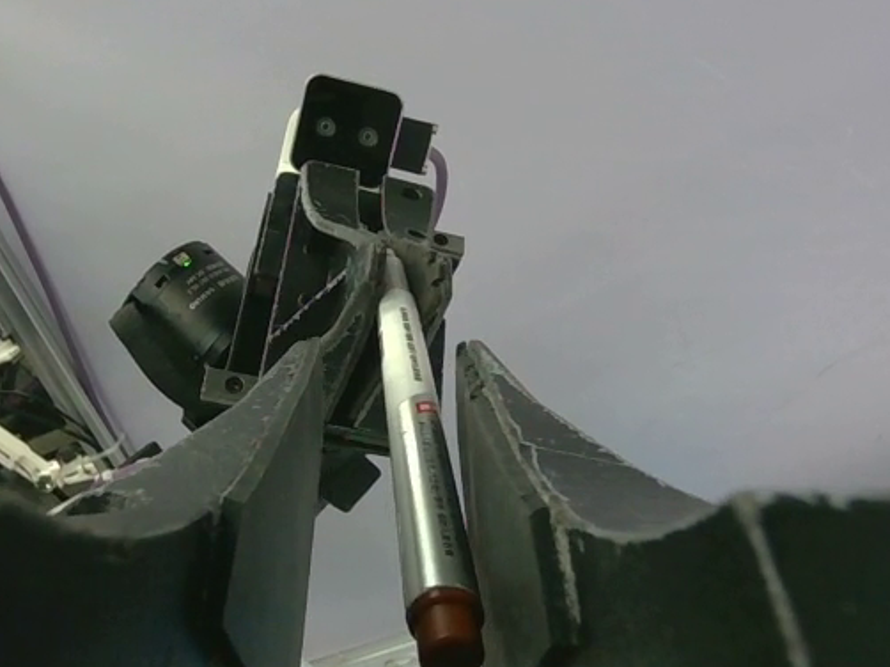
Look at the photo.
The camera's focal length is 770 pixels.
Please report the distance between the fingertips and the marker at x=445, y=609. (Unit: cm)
About 5.9 cm straight-line.
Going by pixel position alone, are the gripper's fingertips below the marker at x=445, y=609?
No.
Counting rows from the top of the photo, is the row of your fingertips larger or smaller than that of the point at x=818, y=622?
The row number is smaller for the fingertips.
